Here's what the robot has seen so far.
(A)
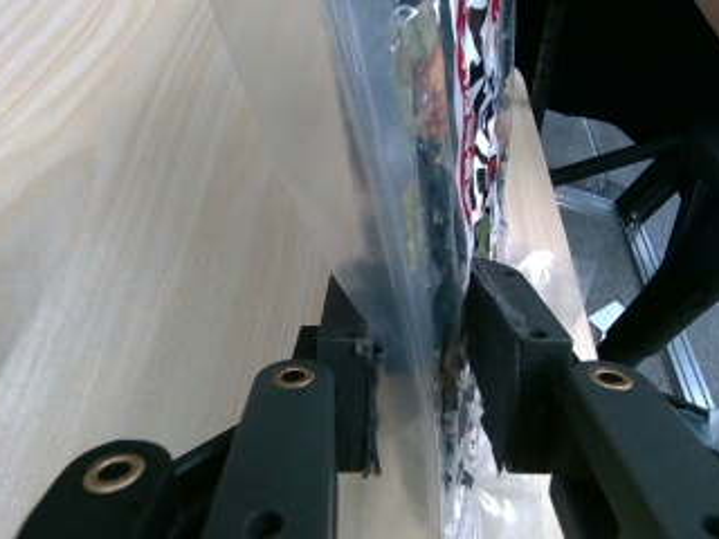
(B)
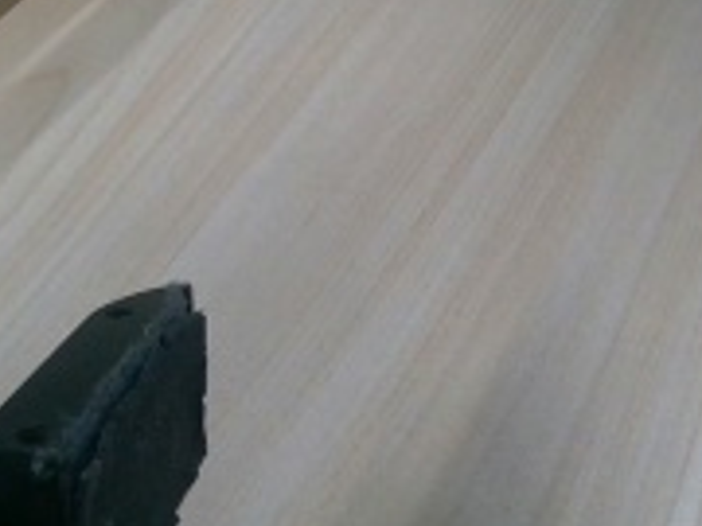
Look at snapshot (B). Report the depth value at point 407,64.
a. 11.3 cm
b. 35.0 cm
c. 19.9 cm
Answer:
c
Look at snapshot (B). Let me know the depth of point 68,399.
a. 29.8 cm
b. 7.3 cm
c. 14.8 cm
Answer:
b
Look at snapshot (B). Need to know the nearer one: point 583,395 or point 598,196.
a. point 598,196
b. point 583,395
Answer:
b
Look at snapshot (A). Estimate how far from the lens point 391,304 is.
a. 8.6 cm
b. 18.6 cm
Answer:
a
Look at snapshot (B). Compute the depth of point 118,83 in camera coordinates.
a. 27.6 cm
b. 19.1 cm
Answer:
b
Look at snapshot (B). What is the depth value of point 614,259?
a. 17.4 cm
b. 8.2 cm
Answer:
a
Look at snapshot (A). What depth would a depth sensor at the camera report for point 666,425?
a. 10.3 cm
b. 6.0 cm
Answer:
b
